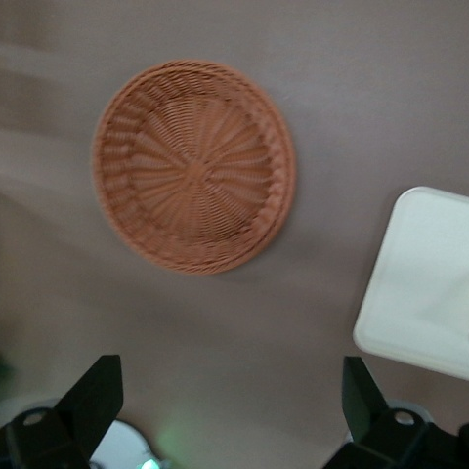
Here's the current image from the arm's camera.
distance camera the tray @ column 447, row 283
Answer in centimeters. ~56.5cm
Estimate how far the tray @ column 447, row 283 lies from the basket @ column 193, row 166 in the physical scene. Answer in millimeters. ~416mm
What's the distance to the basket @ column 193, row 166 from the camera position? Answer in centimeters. ~56.2cm
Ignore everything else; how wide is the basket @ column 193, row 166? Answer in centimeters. ~29.0cm
